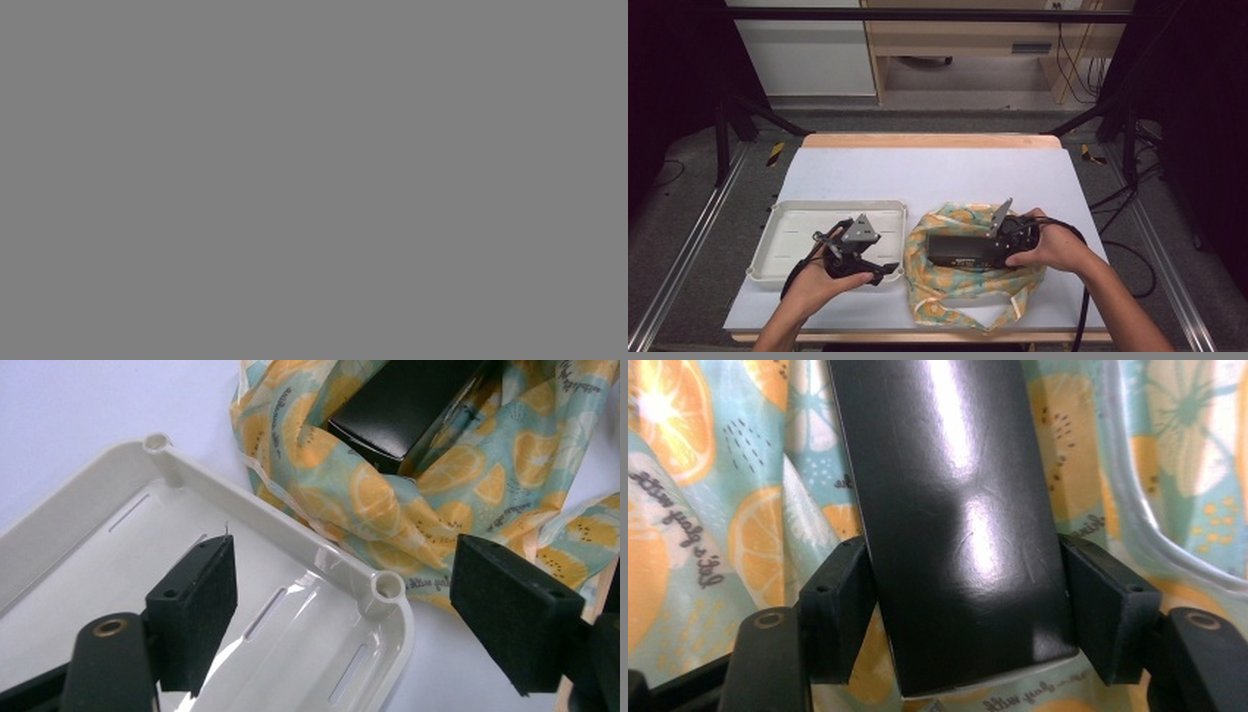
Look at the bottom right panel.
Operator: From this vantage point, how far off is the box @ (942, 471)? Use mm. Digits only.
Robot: 82
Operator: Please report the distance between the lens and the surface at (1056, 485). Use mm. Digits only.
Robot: 106
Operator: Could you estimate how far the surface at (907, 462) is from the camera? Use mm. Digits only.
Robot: 82
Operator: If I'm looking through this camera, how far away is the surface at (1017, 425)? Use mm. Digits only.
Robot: 83
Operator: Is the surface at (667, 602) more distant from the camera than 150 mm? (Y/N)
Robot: N
